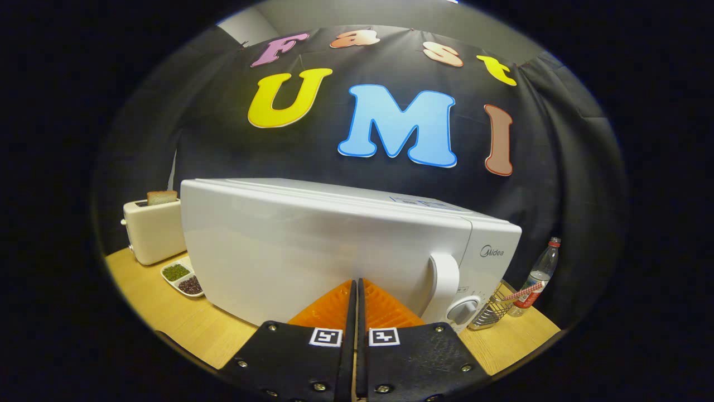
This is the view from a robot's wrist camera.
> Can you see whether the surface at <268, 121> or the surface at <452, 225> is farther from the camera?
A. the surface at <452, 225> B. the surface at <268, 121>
B. the surface at <268, 121>
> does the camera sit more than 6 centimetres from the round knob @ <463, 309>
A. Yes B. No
A. Yes
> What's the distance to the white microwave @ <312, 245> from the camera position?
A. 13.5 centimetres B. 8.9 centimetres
A. 13.5 centimetres
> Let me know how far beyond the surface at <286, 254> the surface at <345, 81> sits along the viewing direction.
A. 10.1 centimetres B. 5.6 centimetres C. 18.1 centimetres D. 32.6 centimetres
D. 32.6 centimetres
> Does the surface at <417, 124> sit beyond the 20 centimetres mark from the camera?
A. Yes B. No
A. Yes
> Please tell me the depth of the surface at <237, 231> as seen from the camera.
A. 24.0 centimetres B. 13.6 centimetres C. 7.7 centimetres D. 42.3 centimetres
B. 13.6 centimetres
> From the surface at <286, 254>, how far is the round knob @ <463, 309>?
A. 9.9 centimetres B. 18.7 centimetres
B. 18.7 centimetres
